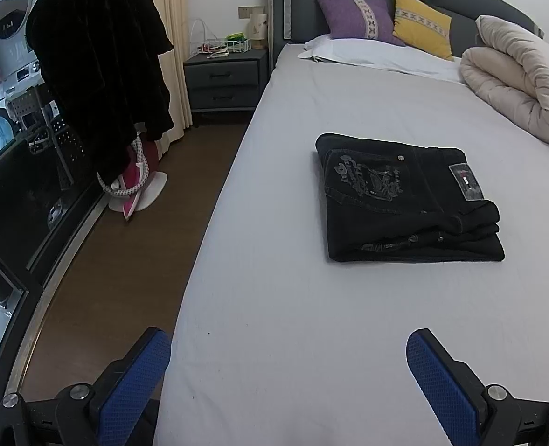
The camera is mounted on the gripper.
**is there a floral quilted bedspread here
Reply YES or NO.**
NO.

